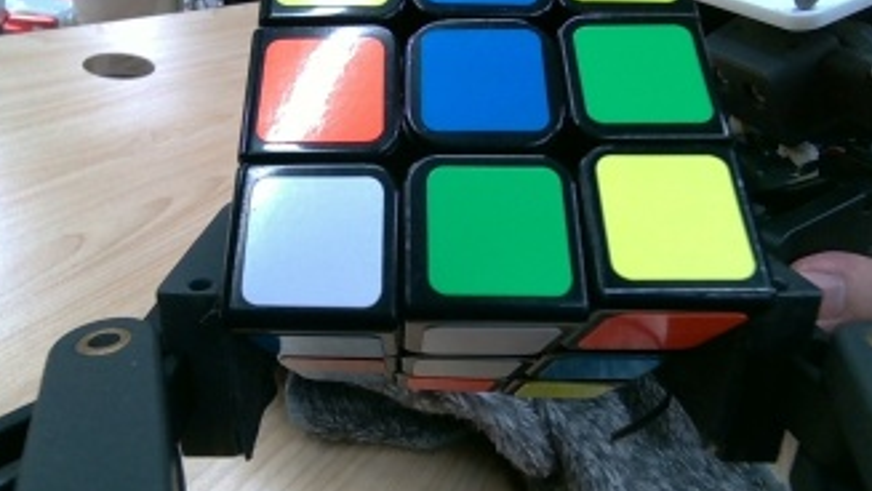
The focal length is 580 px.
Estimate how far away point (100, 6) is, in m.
1.891
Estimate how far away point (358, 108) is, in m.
0.079
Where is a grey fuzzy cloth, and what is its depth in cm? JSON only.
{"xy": [636, 484], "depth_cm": 19.9}
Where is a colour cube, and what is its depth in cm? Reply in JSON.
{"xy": [494, 241], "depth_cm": 7.2}
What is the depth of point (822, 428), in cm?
6.9
